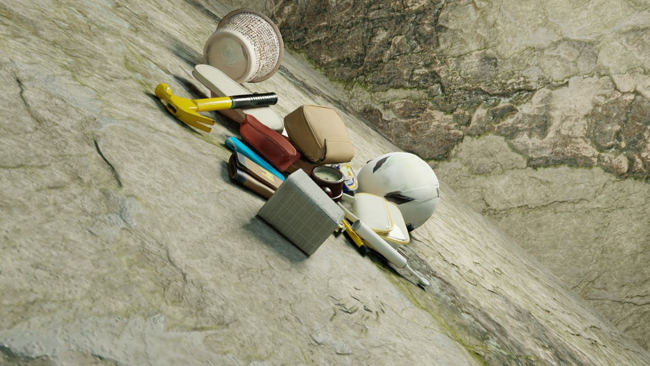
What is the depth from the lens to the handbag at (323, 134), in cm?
109.8
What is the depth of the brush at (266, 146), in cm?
100.2
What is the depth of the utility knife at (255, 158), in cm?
96.0
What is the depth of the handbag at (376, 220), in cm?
104.6
